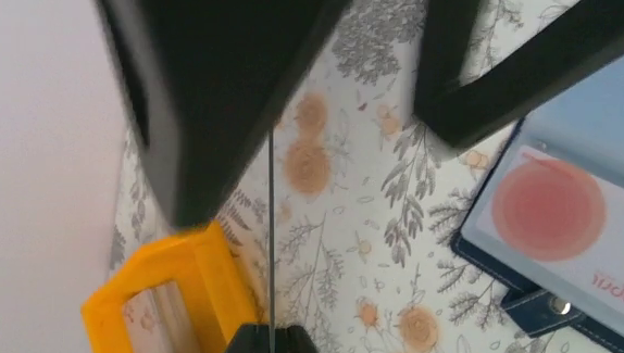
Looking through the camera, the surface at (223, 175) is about 4.9 cm away.
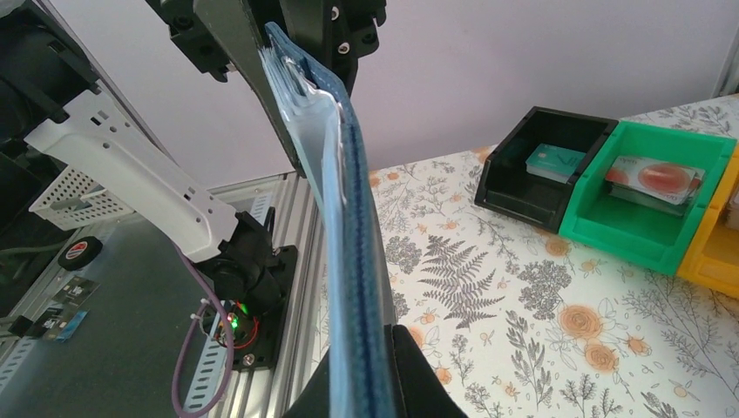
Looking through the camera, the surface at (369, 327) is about 6.4 cm away.
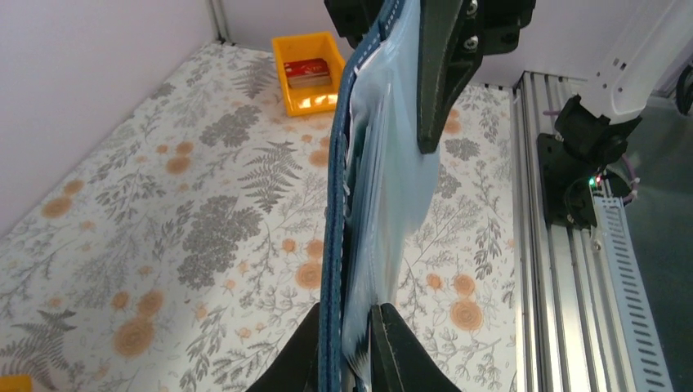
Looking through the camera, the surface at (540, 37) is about 71.9 cm away.
